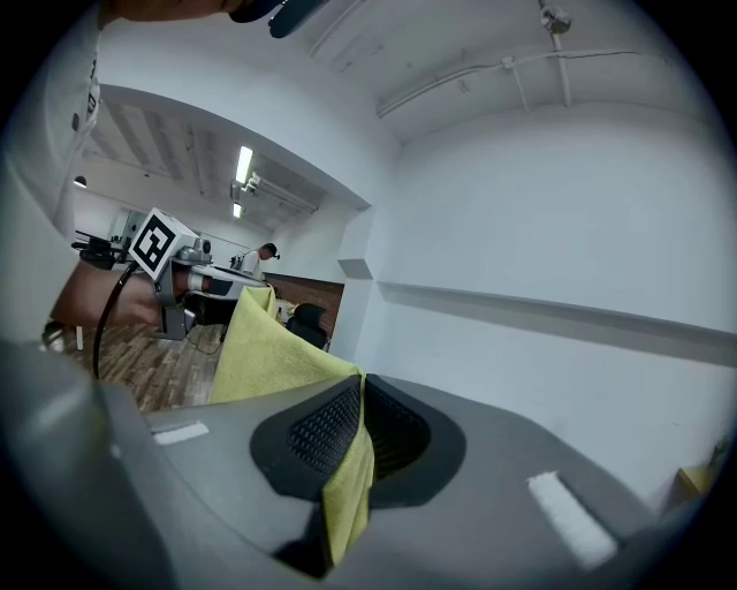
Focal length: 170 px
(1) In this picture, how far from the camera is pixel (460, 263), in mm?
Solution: 1001 mm, roughly.
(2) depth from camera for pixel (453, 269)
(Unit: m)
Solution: 1.029 m, roughly.
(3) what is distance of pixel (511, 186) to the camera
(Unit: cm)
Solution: Maybe 81.0 cm.
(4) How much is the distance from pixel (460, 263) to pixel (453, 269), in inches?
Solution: approx 2.2 in
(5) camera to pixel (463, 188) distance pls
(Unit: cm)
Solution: About 106.7 cm.
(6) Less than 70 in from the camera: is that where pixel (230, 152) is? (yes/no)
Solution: No
